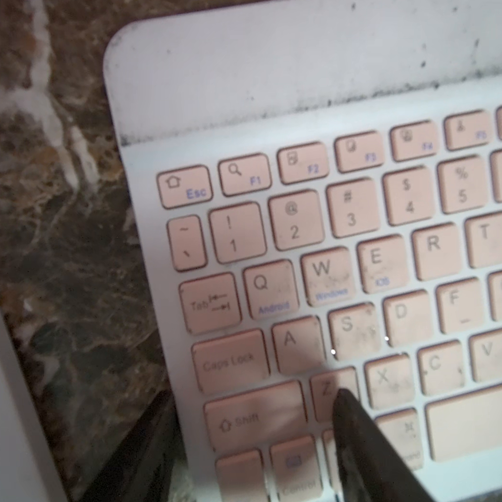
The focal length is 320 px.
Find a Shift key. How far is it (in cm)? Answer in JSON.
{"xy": [255, 417], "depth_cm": 9.2}
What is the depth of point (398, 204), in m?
0.09
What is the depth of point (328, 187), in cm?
9.0
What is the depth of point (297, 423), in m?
0.09
